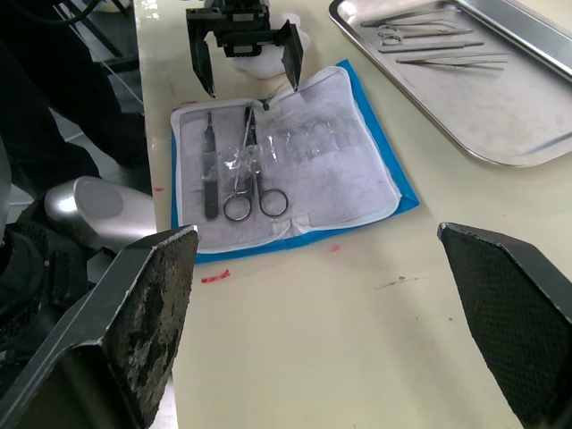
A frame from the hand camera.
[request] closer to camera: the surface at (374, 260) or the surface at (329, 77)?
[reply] The surface at (374, 260)
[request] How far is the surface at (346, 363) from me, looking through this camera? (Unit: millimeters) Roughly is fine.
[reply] Roughly 201 mm
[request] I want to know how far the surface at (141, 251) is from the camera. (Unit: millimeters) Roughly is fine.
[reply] Roughly 71 mm
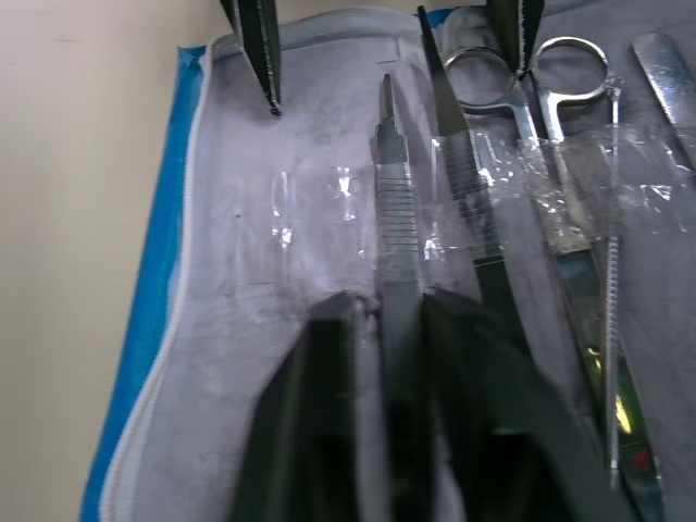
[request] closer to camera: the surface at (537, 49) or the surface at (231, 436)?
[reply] The surface at (231, 436)
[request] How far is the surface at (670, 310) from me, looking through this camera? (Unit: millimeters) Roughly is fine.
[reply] Roughly 92 mm
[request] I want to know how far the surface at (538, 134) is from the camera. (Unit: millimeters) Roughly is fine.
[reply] Roughly 118 mm
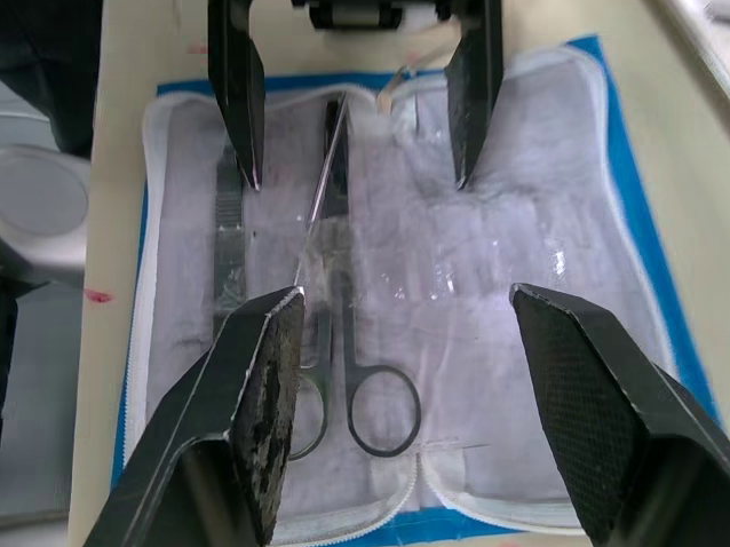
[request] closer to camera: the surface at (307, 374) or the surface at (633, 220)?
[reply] The surface at (307, 374)
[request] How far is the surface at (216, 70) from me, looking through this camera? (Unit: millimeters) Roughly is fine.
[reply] Roughly 144 mm
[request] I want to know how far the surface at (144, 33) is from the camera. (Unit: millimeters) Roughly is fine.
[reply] Roughly 200 mm
